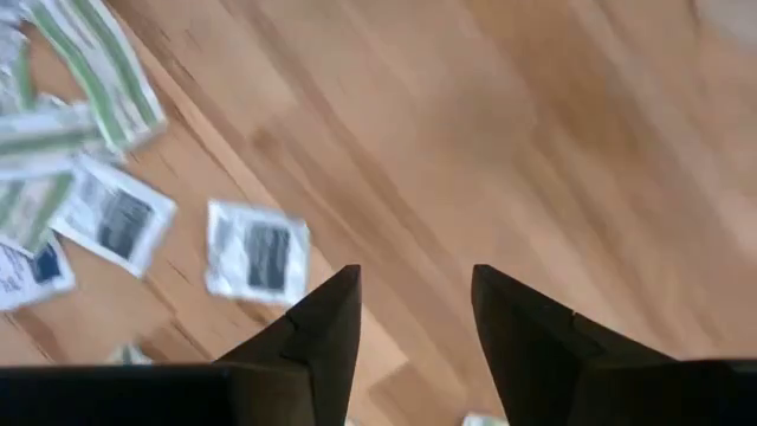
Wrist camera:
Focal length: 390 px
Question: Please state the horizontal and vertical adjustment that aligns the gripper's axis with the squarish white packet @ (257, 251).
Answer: left 7.9 centimetres, down 3.5 centimetres

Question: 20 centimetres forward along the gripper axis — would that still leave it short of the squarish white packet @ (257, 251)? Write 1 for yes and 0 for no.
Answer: 0

